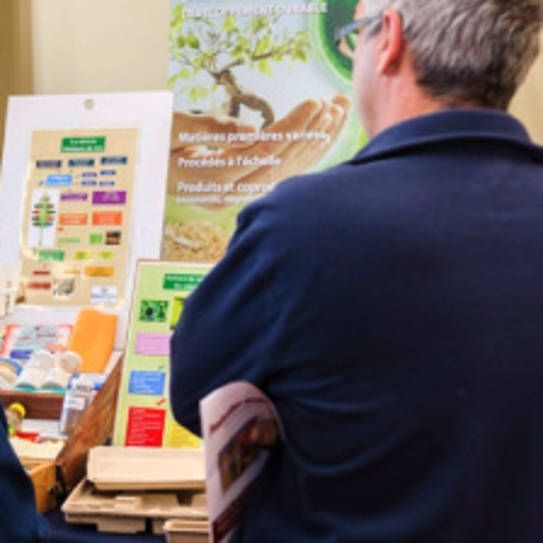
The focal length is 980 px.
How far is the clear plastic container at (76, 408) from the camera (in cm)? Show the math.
Opposite edges: (93, 374), (61, 436)
Actual span ≈ 15.8 cm
Apparent span = √((93 - 61)² + (436 - 374)²) = 70 px
Distance from the camera = focal length × actual span / apparent span = 980 × 15.8 / 70 = 221.2 cm
